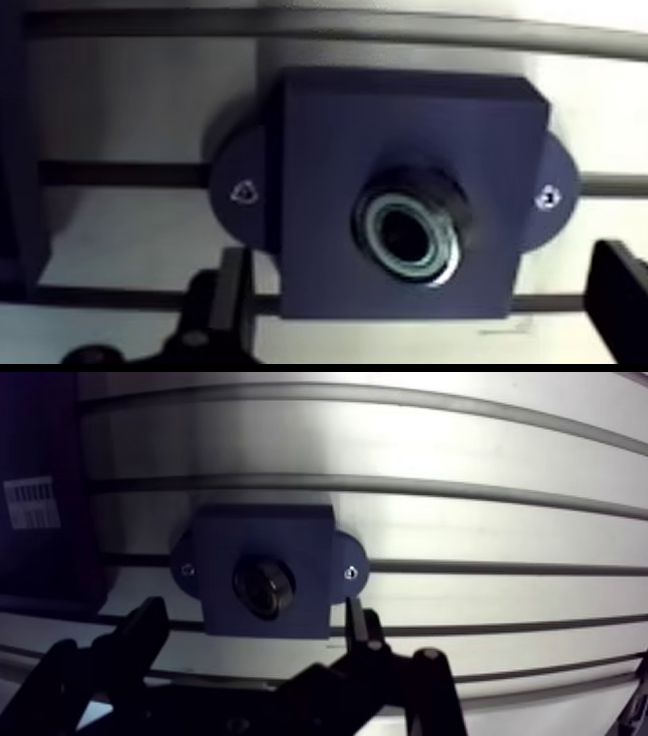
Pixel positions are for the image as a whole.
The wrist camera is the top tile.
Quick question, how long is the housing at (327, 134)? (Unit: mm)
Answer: 119 mm
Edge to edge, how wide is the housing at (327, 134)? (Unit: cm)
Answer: 7.8 cm
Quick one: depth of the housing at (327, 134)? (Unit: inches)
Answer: 7.4 in
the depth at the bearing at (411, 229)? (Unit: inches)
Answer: 7.7 in
